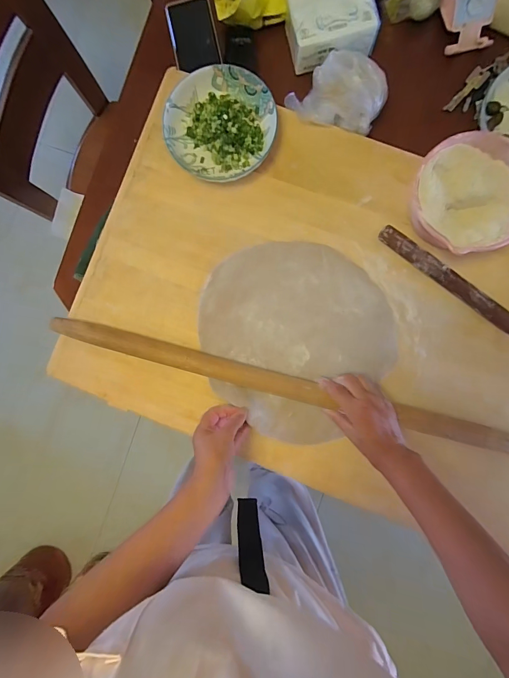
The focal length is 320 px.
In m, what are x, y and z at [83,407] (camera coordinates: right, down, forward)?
(-0.828, 0.329, 1.572)

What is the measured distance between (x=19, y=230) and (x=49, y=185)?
21.15 inches

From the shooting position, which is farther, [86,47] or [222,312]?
[86,47]

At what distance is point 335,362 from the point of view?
0.512 metres

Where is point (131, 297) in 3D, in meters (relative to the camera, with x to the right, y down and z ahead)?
(-0.199, -0.067, 0.523)

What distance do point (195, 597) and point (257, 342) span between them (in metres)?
0.326

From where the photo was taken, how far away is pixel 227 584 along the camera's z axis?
30.0 centimetres

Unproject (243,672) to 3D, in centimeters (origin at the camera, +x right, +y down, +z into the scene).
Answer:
(-0.7, 22.3, 21.9)

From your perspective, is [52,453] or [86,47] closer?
[86,47]

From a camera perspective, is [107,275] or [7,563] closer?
[107,275]

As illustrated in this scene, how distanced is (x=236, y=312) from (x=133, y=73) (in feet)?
1.617

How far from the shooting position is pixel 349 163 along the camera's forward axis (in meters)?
0.519

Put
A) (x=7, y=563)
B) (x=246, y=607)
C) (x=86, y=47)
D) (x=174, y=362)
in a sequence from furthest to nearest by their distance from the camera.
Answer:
(x=7, y=563) > (x=86, y=47) > (x=174, y=362) > (x=246, y=607)

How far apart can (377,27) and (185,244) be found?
1.492ft

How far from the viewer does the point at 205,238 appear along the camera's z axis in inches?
20.96

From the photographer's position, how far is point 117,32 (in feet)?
4.366

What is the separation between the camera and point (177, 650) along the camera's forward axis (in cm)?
22.4

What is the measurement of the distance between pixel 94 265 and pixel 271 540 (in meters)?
0.536

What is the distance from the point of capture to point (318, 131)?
1.706 ft

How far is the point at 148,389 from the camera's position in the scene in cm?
53.0

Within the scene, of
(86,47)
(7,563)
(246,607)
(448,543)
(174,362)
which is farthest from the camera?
(7,563)

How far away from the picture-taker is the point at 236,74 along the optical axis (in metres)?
0.500

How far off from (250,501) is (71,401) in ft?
4.396
